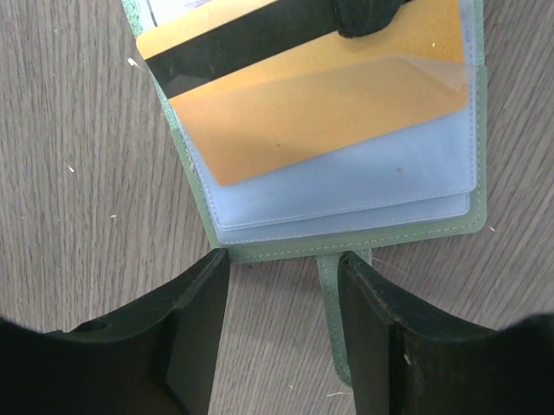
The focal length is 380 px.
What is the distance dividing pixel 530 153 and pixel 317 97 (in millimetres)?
78

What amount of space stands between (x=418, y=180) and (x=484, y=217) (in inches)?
1.29

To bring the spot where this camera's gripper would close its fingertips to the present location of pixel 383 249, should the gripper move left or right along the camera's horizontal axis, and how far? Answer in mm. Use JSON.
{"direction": "right", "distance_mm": 41}

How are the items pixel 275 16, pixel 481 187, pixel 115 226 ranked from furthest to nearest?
1. pixel 115 226
2. pixel 481 187
3. pixel 275 16

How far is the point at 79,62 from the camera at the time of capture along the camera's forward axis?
0.420ft

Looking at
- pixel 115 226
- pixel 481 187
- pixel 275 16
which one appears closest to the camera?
pixel 275 16

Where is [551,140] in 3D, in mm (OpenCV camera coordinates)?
(93, -23, 123)

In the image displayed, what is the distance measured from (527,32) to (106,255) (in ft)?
0.570

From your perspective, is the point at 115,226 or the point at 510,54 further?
the point at 115,226

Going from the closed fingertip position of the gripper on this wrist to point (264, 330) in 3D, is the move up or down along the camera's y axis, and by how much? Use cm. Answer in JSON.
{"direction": "down", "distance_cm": 3.7}

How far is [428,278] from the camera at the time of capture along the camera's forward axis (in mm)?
151

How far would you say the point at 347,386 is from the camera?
18.1cm

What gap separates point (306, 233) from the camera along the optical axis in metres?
0.138

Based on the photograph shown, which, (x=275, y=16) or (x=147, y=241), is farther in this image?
(x=147, y=241)

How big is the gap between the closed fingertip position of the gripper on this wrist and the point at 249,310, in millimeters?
34

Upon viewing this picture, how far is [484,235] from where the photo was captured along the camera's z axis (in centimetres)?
14.0

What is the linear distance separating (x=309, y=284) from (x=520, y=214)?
85 millimetres

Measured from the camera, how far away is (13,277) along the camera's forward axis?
0.563 ft

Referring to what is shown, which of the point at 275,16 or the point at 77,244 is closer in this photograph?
the point at 275,16

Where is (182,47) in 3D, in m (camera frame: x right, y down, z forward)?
(-0.027, -0.045, 0.107)

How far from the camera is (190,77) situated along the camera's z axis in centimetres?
11.1

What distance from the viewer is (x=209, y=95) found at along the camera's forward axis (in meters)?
0.114

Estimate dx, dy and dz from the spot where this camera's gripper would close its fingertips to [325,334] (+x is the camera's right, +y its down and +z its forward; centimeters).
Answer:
(2.1, 3.8, 1.9)

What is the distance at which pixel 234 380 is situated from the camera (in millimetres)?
187

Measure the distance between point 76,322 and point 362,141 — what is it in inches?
6.19

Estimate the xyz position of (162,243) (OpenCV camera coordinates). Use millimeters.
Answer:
(-47, 15, 156)

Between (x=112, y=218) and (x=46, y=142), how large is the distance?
37 millimetres
